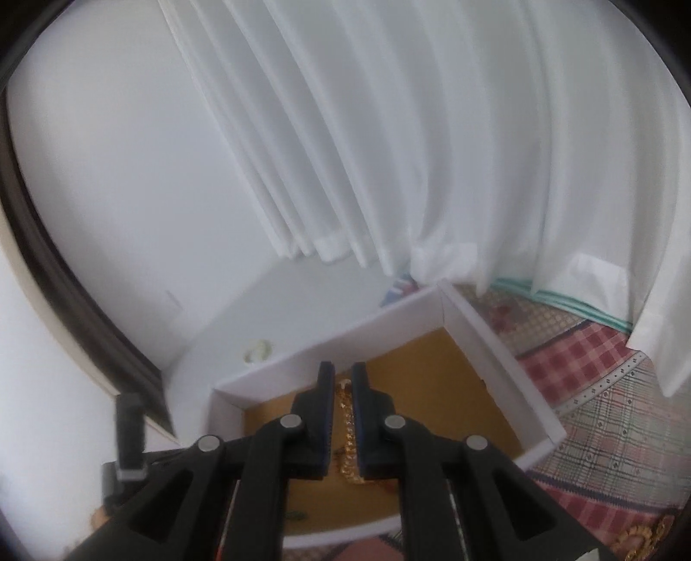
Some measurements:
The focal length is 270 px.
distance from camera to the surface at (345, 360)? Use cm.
Approximately 47.0 cm.
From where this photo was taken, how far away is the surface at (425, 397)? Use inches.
Approximately 14.9 in.
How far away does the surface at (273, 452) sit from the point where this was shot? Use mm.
Approximately 61 mm.
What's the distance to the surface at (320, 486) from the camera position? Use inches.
Approximately 12.9 in.
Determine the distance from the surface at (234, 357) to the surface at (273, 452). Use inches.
Approximately 26.5 in.
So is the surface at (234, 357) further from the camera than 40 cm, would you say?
Yes.
